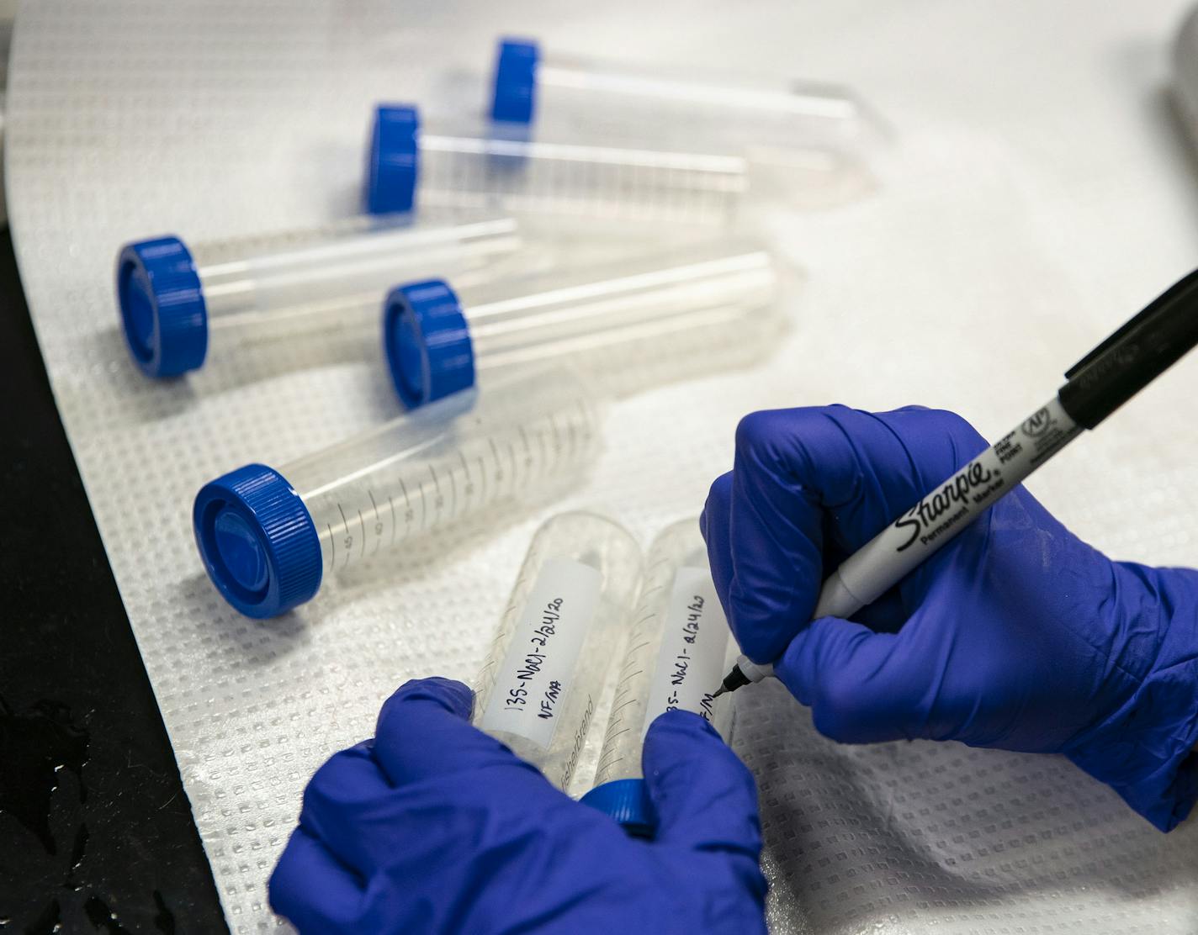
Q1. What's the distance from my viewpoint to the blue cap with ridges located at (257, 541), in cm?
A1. Approximately 38.9 centimetres.

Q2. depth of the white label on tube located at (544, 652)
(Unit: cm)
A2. Close to 37.9 centimetres.

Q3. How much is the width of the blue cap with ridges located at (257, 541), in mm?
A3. Around 35 millimetres, I'd say.

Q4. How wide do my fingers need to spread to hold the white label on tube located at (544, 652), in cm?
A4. It measures about 1.5 centimetres.

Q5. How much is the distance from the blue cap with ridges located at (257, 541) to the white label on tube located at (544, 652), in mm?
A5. It comes to 73 millimetres.

